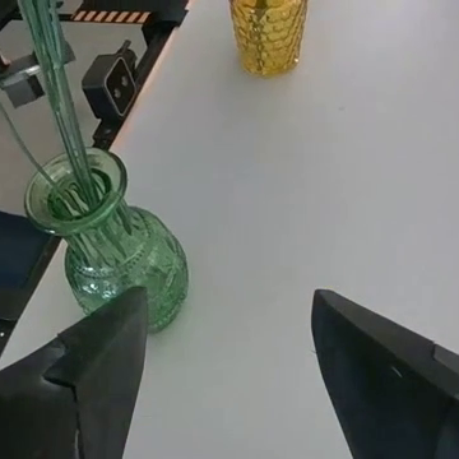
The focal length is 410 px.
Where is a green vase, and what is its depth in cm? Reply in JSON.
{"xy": [125, 253], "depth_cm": 22.1}
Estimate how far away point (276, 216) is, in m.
0.325
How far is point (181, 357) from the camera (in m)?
0.278
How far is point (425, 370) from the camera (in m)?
0.064
